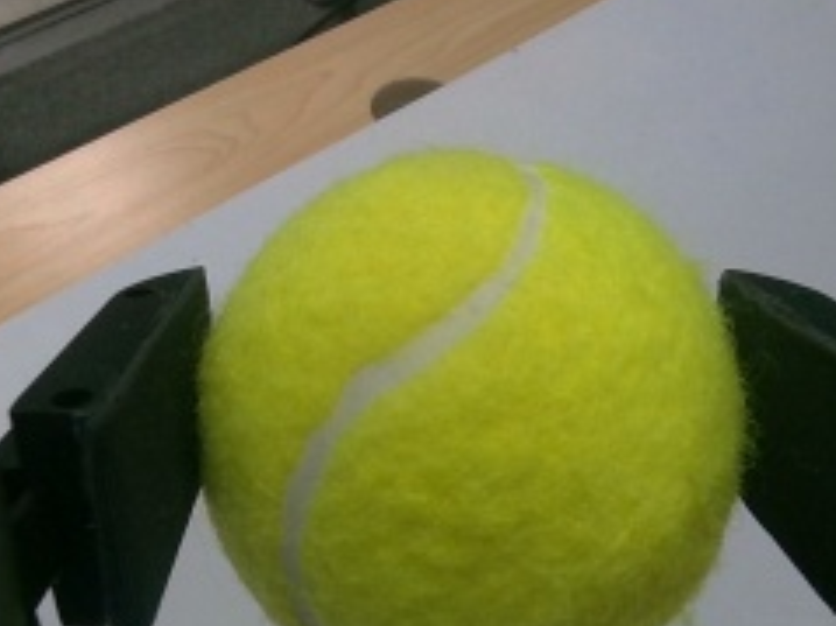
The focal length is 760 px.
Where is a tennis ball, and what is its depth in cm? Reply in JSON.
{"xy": [470, 393], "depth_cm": 7.6}
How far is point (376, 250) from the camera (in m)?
0.08
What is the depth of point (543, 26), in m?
0.45
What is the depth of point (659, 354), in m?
0.08
